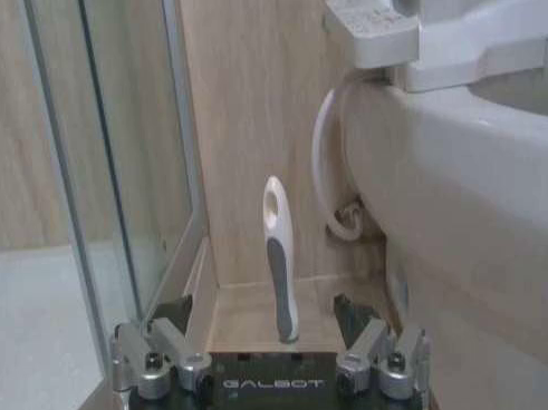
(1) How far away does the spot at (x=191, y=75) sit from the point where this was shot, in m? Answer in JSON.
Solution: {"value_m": 0.795}
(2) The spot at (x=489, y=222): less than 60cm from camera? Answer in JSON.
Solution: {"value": true}
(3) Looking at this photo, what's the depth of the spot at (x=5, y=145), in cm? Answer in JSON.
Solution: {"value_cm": 85.9}
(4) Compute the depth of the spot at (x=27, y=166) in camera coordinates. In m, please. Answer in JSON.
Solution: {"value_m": 0.864}
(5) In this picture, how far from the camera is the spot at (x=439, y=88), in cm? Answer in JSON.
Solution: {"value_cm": 49.2}
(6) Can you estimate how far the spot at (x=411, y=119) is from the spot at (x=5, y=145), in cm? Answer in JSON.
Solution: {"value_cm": 93.4}
